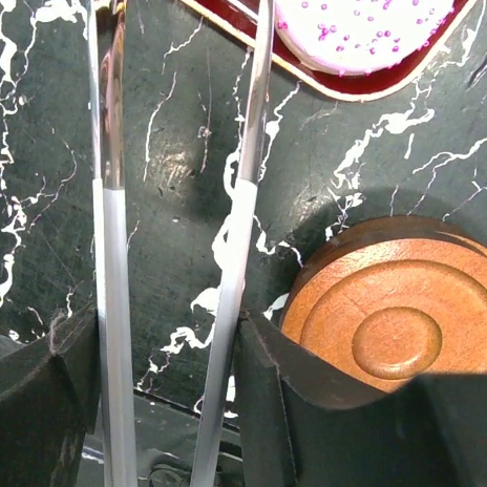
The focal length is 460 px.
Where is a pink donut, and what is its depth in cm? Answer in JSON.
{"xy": [350, 37], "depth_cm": 16.3}
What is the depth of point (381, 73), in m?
0.181
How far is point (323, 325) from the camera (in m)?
0.215
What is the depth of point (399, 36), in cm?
16.1
